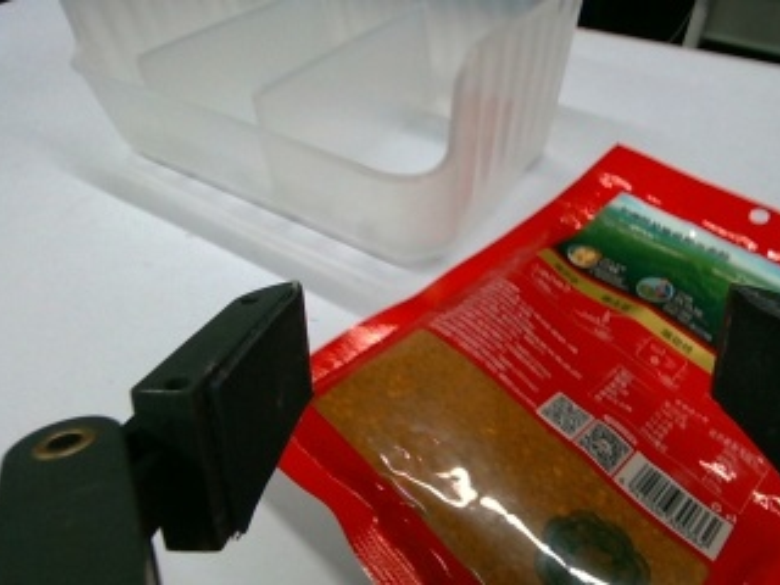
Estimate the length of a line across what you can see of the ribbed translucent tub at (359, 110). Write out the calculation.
True size ~ 22.3 cm
Edge pixels: (120, 131), (547, 131)
Size in the image = 547 - 120 = 427 px
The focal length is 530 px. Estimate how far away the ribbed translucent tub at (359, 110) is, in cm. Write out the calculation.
Depth = focal length * true size / size in the image = 530 * 22.3 / 427 = 27.7 cm
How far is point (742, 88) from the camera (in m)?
0.35
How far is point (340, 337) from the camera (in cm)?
19.1
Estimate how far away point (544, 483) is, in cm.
15.4
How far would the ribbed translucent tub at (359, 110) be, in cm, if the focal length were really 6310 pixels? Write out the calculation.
Depth = focal length * true size / size in the image = 6310 * 22.3 / 427 = 329.5 cm
